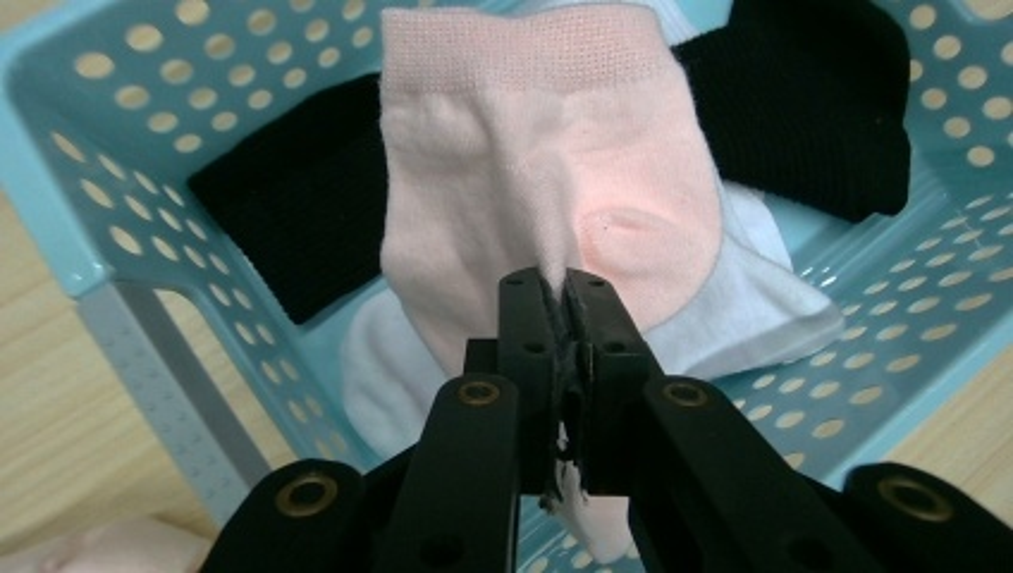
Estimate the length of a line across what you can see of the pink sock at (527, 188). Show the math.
Real size ≈ 8.8 cm
Edge pixels: (391, 192), (715, 184)
Size in the image = √((715 - 391)² + (192 - 184)²) = 324 px
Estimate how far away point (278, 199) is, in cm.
19.8
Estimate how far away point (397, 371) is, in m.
0.190
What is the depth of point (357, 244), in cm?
20.0
